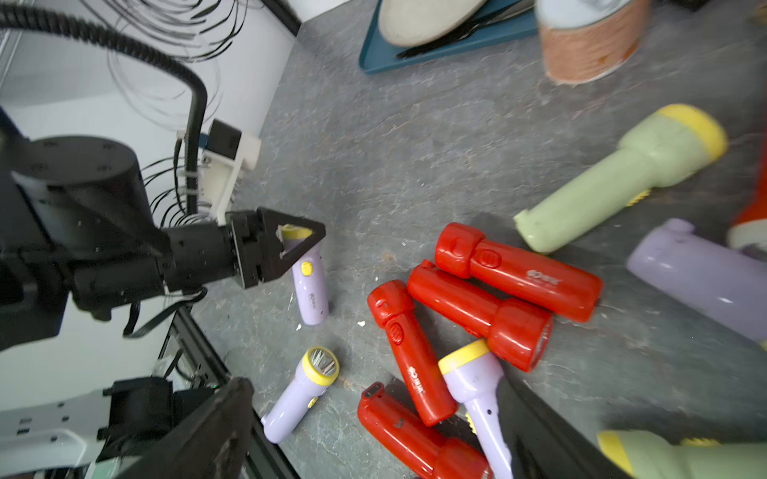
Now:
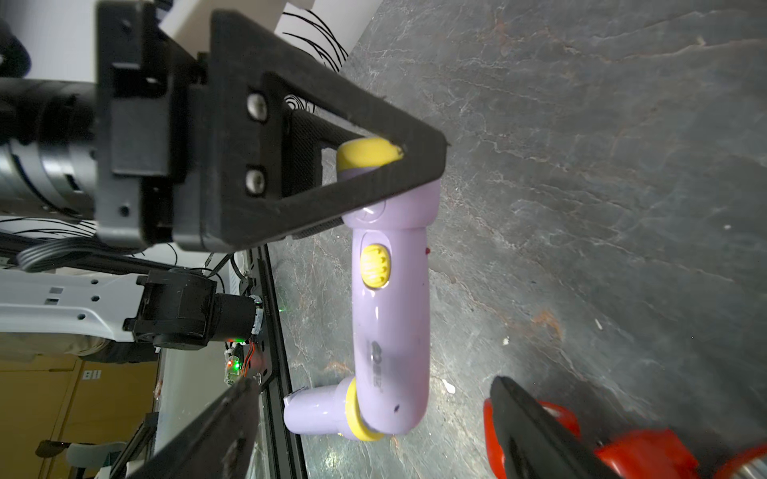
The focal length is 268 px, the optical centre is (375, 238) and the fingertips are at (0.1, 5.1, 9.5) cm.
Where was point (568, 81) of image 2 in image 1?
[360, 153]
